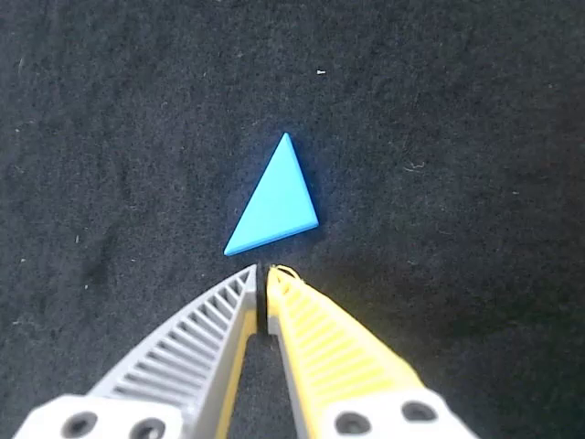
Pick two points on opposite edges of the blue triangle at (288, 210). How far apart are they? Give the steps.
Real size ~ 2.5 cm
Edges: (252, 192), (317, 225)
Size in pixels = sqrt((317 - 252)**2 + (225 - 192)**2) = 73 px
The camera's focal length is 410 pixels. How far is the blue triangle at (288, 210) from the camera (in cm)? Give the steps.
Depth = focal length * real size / size in pixels = 410 * 2.5 / 73 = 14.0 cm
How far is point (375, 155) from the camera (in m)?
0.144
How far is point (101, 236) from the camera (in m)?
0.157
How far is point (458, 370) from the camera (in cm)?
12.9
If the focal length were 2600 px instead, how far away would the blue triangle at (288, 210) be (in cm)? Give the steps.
Depth = focal length * real size / size in pixels = 2600 * 2.5 / 73 = 89.0 cm
